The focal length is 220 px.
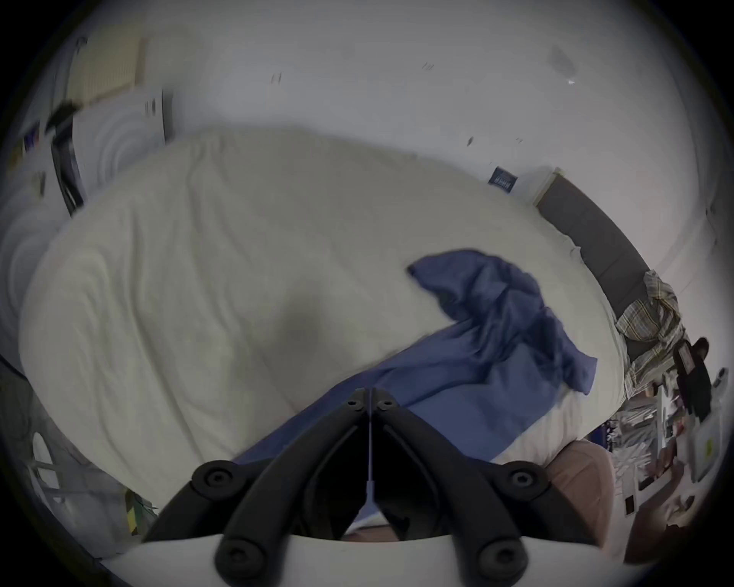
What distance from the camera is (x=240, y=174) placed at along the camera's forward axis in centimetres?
37.0

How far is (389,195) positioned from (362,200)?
0.269 ft

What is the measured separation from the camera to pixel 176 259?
22.3cm

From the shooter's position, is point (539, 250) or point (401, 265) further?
point (539, 250)

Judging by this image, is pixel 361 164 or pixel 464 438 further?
pixel 361 164

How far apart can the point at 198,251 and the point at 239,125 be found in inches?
30.91

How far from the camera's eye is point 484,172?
977 millimetres

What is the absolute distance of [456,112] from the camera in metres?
0.74

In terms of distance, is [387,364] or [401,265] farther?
[401,265]

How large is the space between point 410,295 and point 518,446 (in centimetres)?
27.6

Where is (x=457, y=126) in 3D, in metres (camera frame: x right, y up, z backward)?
(0.435, 0.816, -0.795)

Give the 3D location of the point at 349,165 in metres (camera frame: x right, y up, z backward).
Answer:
(-0.049, 0.344, -0.515)

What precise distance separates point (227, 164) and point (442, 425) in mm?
636

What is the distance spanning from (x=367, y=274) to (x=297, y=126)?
0.92 meters

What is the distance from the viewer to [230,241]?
0.875 ft

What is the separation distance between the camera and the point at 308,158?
0.49m

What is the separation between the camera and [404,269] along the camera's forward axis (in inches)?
12.93

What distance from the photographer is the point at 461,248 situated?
1.361ft

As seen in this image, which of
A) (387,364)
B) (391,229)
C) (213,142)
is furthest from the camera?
(213,142)

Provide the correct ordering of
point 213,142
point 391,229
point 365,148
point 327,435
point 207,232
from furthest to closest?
point 365,148 → point 213,142 → point 391,229 → point 207,232 → point 327,435

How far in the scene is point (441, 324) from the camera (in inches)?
11.41

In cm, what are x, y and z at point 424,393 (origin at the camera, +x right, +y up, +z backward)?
(6.2, -10.9, -21.7)

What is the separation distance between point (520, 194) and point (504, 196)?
0.41 m
